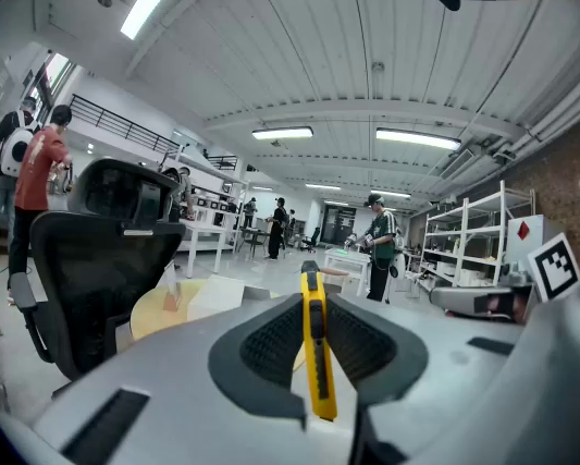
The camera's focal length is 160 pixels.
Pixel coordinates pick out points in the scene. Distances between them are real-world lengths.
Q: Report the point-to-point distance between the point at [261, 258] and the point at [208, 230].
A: 2.06 metres
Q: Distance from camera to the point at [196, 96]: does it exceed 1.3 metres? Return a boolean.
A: true
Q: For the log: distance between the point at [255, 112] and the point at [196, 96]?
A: 1.19 metres
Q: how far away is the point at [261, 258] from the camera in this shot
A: 4.30 metres
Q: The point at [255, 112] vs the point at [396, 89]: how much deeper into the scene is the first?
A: 1.14 metres
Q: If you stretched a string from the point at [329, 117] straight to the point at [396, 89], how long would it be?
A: 1.18 metres
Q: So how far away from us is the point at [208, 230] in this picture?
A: 2.43 metres
